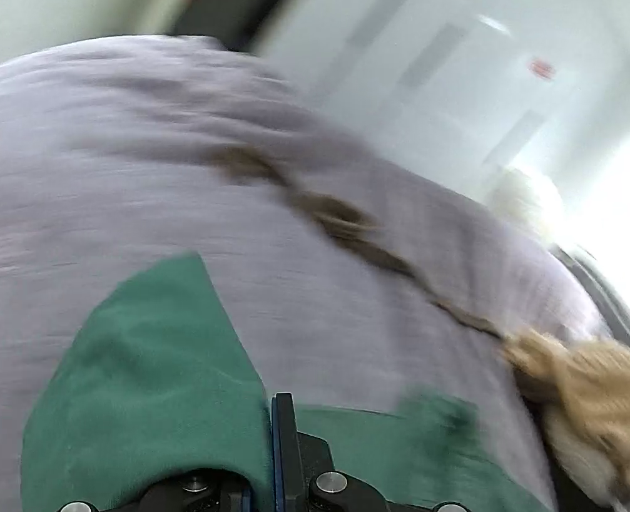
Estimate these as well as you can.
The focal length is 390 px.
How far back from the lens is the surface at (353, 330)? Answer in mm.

The camera is 461 millimeters from the surface at (353, 330).

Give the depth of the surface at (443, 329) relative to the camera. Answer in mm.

671 millimeters from the camera.

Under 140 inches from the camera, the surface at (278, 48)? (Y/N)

Y

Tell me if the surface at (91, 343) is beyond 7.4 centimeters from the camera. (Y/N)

Y

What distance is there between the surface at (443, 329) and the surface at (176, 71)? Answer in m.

Estimated: 0.704 meters.

